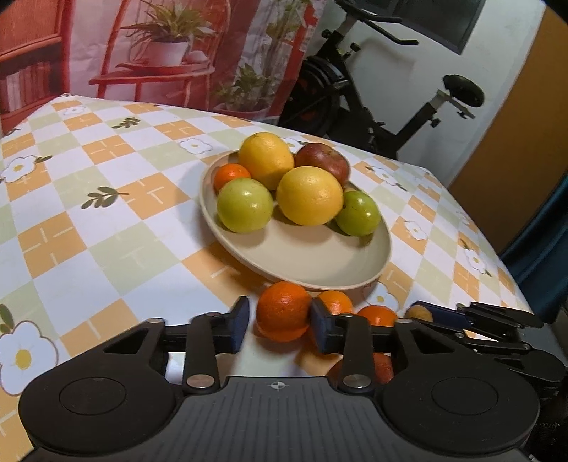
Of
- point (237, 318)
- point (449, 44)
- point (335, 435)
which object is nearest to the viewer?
point (335, 435)

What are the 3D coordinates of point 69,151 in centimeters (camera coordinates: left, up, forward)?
(25.2, 10.7, 23.4)

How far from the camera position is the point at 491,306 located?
0.625 feet

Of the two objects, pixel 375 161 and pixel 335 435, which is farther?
pixel 375 161

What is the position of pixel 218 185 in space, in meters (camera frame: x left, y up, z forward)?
(0.055, 0.051, 0.238)

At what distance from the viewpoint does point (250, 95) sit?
3.372 feet

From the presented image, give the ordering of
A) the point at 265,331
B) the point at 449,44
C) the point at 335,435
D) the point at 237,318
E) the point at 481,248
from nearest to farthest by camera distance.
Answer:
1. the point at 335,435
2. the point at 237,318
3. the point at 265,331
4. the point at 481,248
5. the point at 449,44

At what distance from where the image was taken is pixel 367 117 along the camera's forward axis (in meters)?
1.009

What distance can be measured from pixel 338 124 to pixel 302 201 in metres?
1.195

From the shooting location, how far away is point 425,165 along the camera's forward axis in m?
1.281

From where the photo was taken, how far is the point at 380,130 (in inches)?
40.00

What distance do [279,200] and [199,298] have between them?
112 millimetres

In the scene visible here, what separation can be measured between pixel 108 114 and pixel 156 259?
299mm

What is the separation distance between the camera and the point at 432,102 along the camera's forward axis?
2.938 ft

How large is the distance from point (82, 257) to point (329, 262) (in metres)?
0.211

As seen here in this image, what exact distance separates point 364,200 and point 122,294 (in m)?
0.229

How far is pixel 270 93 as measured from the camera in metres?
1.107

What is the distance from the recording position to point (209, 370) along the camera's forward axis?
67 mm

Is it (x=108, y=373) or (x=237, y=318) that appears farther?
(x=237, y=318)

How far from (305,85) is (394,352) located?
1.403m

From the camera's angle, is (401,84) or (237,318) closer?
(237,318)

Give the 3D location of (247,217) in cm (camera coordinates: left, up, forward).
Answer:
(2.4, 1.8, 20.9)

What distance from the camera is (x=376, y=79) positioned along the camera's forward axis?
122.1 cm
